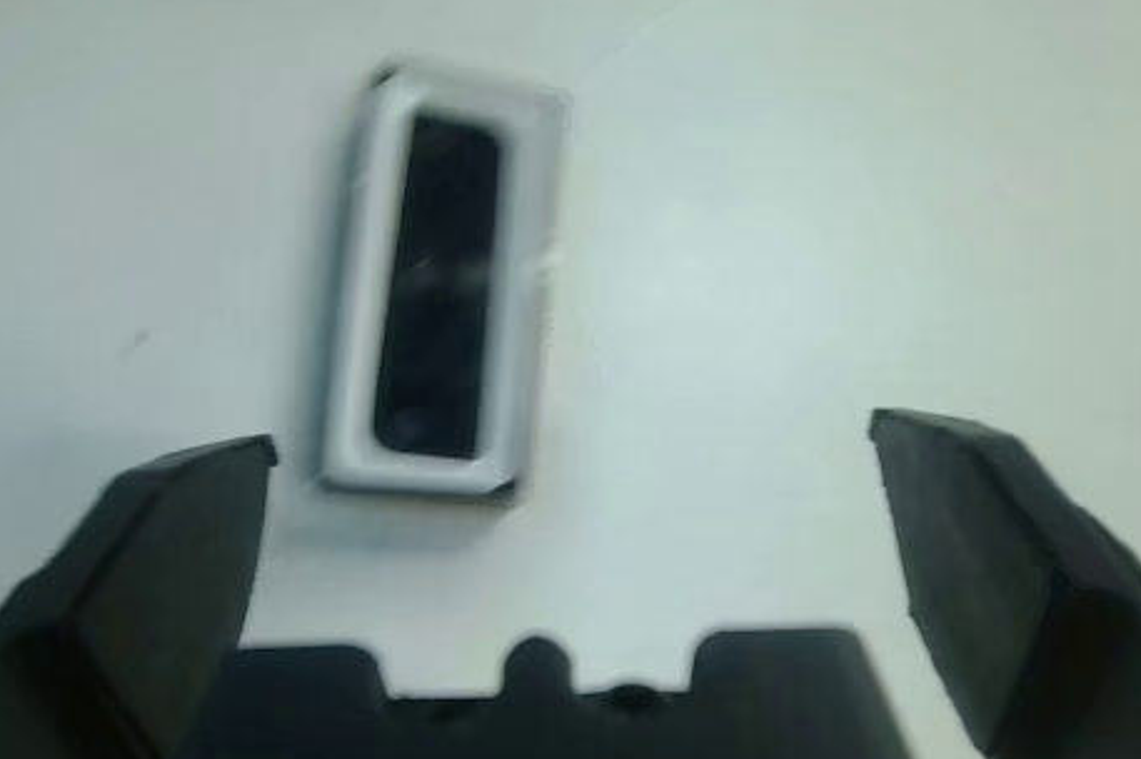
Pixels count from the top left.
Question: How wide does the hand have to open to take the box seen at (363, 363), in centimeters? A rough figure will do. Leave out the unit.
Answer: 5

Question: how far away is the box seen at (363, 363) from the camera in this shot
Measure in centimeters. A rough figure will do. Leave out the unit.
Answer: 17

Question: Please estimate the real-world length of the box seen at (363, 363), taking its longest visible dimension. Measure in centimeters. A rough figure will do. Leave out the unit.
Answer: 10

